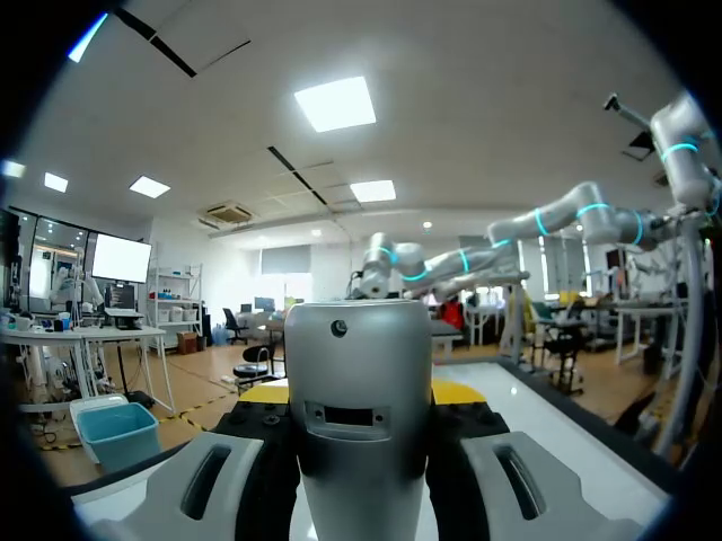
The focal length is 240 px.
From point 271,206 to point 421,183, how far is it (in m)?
2.528

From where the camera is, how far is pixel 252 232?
4.684m

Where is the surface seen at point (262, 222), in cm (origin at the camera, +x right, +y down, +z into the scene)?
(-214.3, -115.6, 449.3)

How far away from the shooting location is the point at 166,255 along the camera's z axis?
11.545ft

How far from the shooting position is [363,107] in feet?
5.505

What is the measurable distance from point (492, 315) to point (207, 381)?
497.8cm

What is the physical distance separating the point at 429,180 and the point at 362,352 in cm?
348.8

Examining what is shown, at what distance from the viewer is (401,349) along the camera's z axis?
0.228ft

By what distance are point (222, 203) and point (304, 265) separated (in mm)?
2449

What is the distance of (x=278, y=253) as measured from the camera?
5.493 m

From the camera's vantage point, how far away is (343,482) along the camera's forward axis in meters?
0.062

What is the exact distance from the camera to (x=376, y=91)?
1.533 meters

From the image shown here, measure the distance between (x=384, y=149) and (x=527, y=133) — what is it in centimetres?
164.7

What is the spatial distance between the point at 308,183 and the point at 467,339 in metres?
3.977

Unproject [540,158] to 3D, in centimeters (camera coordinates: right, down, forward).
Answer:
(218.2, -151.2, 211.8)

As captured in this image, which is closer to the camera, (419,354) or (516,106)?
(419,354)

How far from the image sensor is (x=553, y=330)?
7.624ft

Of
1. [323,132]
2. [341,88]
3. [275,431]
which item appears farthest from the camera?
[323,132]

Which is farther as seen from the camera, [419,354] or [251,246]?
[251,246]

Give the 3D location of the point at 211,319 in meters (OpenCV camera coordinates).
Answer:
(-3.553, 0.935, 4.598)

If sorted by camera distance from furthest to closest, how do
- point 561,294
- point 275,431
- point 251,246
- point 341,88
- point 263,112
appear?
point 251,246 > point 561,294 > point 263,112 > point 341,88 > point 275,431

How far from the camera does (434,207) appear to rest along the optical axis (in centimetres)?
396.4
